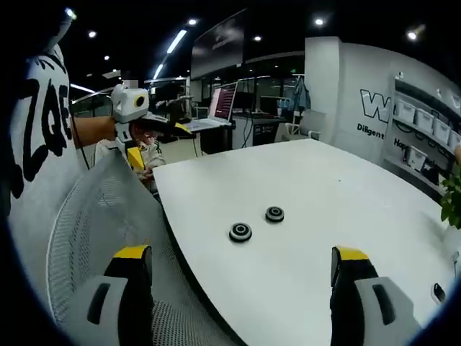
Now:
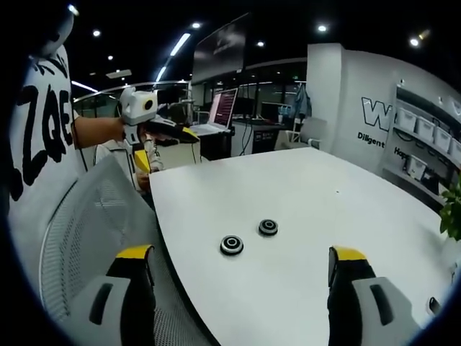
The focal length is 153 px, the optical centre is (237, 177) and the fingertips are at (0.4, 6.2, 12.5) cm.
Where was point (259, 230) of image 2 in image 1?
[266, 217]
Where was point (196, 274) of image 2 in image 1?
[206, 262]
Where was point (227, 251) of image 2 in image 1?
[236, 238]
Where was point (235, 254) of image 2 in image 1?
[244, 240]
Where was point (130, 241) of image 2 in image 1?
[136, 235]
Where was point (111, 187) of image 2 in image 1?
[114, 184]
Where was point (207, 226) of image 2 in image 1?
[214, 215]
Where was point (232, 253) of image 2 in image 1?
[241, 240]
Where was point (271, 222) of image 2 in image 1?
[277, 209]
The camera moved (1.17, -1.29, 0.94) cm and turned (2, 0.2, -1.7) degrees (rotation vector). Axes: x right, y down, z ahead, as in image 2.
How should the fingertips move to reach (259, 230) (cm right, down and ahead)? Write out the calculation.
Same point in image 1: (266, 217)
Lens distortion: small
Without the rotation = (266, 217) rotated by (-2, -0.2, 1.7) degrees = (264, 224)
Shift in y = 224 - 230 = -6 px, too small to triangulate
Depth ~ 32.6 cm
Right of the camera ~ 5.1 cm
Down from the camera ~ 11.9 cm
From the fingertips = (right, down, depth) - fingertips = (5.1, 11.9, 32.6) - (0.4, 6.2, 12.5) = (4.7, 5.7, 20.1) cm
Between the fingers? no
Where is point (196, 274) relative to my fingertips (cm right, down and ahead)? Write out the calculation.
Same point in image 1: (206, 262)
Lens distortion: too large to triangulate
Depth ~ 22.1 cm
Right of the camera ~ -7.1 cm
Down from the camera ~ 17.0 cm
From the fingertips = (right, down, depth) - fingertips = (-7.1, 17.0, 22.1) - (0.4, 6.2, 12.5) = (-7.5, 10.8, 9.6) cm
Between the fingers? no
